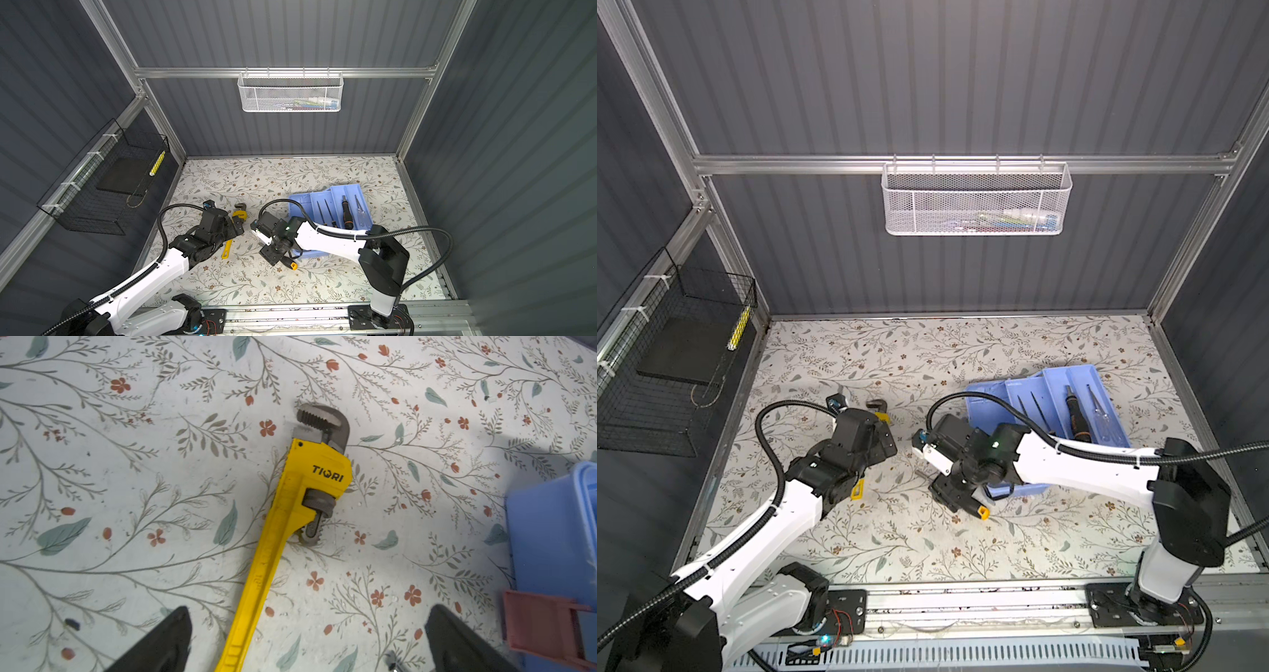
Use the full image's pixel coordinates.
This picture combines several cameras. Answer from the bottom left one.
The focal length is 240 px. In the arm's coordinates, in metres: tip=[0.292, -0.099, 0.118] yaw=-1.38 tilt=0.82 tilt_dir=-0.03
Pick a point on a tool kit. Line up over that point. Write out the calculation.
Tool kit: at (552, 534)
Spot straight below the gripper: (275, 594)
Gap right in the image ≈ 0.245 m
Gap up in the image ≈ 0.044 m
Image right, in the arm's axes = (cos(yaw), sin(yaw)) = (cos(-1.38), sin(-1.38)) = (0.190, -0.982)
Image up, in the arm's axes = (-sin(yaw), cos(yaw)) = (0.982, 0.190)
Move = gap right × image right + gap up × image up = 0.245 × (0.190, -0.982) + 0.044 × (0.982, 0.190) = (0.090, -0.232) m
New position = tip + move = (0.292, -0.099) + (0.090, -0.232) = (0.382, -0.331) m
Distance to move = √(0.090² + (-0.232)²) = 0.249 m
Already lined up (within 0.02 m)? 0.249 ≥ 0.02, so no
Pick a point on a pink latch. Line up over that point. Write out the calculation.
Pink latch: at (538, 624)
Spot straight below the gripper: (275, 594)
Gap right in the image ≈ 0.228 m
Gap up in the image ≈ -0.026 m
Image right, in the arm's axes = (cos(yaw), sin(yaw)) = (cos(-1.38), sin(-1.38)) = (0.190, -0.982)
Image up, in the arm's axes = (-sin(yaw), cos(yaw)) = (0.982, 0.190)
Move = gap right × image right + gap up × image up = 0.228 × (0.190, -0.982) + (-0.026) × (0.982, 0.190) = (0.018, -0.229) m
New position = tip + move = (0.292, -0.099) + (0.018, -0.229) = (0.310, -0.328) m
Distance to move = √(0.018² + (-0.229)²) = 0.230 m
Already lined up (within 0.02 m)? 0.230 ≥ 0.02, so no
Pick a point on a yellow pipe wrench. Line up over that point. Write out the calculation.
Yellow pipe wrench: at (292, 504)
Spot straight below the gripper: (275, 594)
Gap right in the image ≈ 0.008 m
Gap up in the image ≈ 0.065 m
Image right, in the arm's axes = (cos(yaw), sin(yaw)) = (cos(-1.38), sin(-1.38)) = (0.190, -0.982)
Image up, in the arm's axes = (-sin(yaw), cos(yaw)) = (0.982, 0.190)
Move = gap right × image right + gap up × image up = 0.008 × (0.190, -0.982) + 0.065 × (0.982, 0.190) = (0.065, 0.004) m
New position = tip + move = (0.292, -0.099) + (0.065, 0.004) = (0.357, -0.095) m
Distance to move = √(0.065² + 0.004²) = 0.065 m
Already lined up (within 0.02 m)? 0.065 ≥ 0.02, so no
